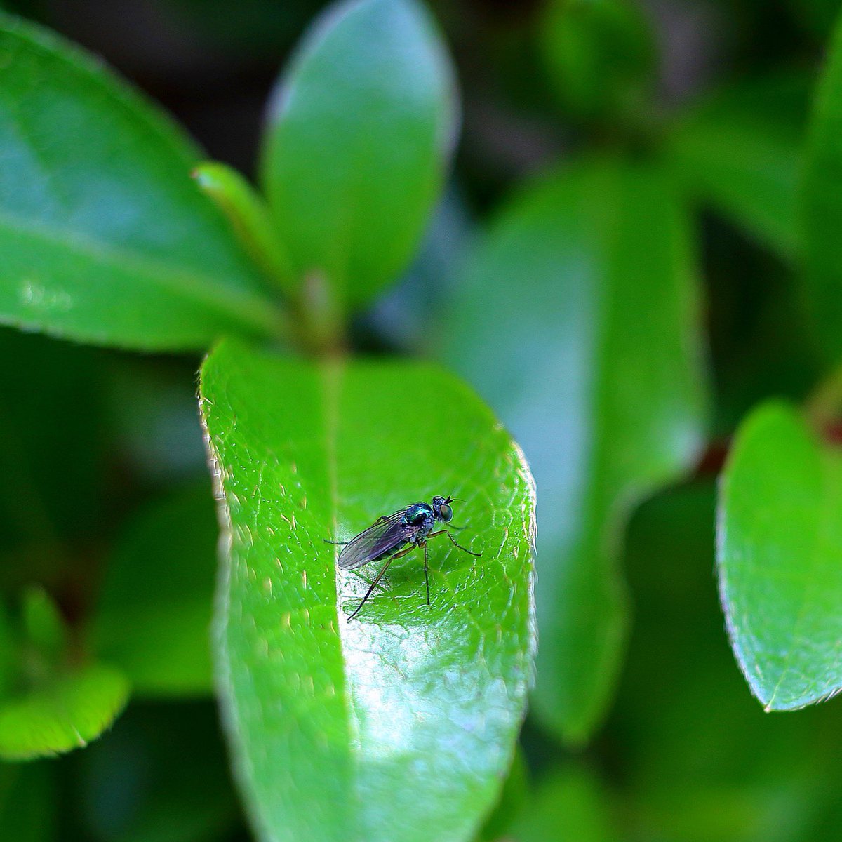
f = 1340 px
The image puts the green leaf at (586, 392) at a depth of 76 mm.
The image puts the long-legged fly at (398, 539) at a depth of 61 mm.
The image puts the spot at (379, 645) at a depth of 51 mm.
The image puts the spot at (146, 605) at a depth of 69 mm.
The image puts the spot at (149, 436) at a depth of 88 mm.
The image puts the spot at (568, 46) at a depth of 81 mm.
